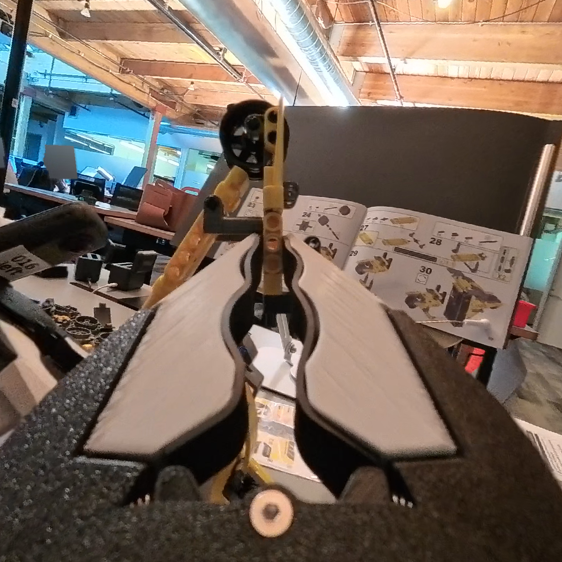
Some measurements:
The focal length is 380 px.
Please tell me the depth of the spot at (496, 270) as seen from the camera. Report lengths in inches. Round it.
16 in
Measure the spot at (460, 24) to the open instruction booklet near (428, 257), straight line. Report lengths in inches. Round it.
183 in
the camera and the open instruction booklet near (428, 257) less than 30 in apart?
Yes
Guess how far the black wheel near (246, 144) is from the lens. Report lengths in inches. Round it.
6 in
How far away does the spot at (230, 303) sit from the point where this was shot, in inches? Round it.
4 in
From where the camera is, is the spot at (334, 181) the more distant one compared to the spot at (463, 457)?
Yes
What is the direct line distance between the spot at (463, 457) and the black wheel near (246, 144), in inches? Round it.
5 in
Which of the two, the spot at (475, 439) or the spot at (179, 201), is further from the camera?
The spot at (179, 201)
